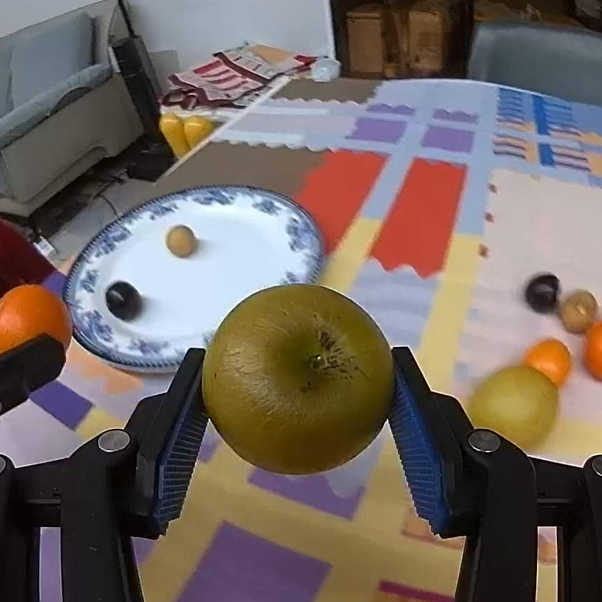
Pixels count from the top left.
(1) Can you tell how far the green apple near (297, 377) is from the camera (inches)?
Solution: 3.6 in
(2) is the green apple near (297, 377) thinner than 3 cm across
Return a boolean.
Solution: False
